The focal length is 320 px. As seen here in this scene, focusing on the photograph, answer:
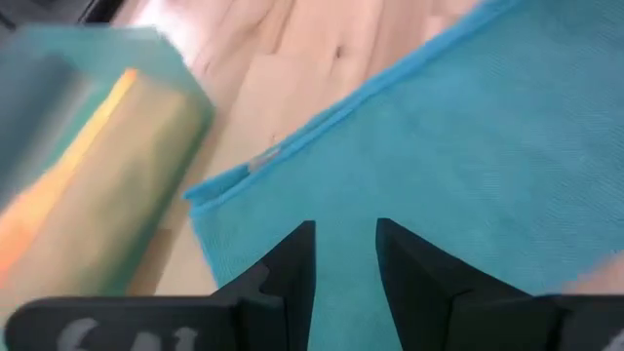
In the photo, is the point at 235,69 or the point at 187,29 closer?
the point at 235,69

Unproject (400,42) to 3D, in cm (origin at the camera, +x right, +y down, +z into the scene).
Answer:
(5.8, -9.3, 21.4)

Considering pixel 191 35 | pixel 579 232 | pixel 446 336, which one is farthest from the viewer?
pixel 191 35

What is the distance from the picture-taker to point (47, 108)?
28.9cm

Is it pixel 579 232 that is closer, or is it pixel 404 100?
pixel 579 232

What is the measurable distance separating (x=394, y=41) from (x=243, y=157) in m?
0.13

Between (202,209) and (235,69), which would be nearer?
(202,209)

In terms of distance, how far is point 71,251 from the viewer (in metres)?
0.17

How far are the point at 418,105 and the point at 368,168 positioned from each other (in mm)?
50

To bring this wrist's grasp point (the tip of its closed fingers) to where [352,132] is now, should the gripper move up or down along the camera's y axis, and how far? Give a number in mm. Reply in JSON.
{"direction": "up", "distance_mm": 48}

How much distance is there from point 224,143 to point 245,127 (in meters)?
0.02

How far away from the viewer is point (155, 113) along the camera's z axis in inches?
8.01

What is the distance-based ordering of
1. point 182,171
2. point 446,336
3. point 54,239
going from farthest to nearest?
point 182,171 > point 54,239 > point 446,336

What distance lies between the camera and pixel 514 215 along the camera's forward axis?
0.484ft

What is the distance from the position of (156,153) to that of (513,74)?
0.22 meters

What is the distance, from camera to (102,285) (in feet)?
0.61

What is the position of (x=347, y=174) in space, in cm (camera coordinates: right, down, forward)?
(1.9, -0.3, 18.5)

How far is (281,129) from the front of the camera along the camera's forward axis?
0.704ft

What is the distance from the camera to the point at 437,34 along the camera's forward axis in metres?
0.21

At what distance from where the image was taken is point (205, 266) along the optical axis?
0.616ft

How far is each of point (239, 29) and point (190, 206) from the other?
0.544 feet

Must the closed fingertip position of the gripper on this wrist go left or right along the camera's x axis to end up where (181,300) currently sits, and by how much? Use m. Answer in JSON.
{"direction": "left", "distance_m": 0.025}

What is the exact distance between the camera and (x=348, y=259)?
16.3 centimetres

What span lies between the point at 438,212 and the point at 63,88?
34.1cm

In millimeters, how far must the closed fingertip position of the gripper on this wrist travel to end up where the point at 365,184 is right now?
73

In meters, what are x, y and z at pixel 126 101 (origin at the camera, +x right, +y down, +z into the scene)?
(-0.123, -0.051, 0.205)

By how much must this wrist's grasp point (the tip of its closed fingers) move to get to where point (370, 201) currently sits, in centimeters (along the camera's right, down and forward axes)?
(2.0, -0.7, 6.4)
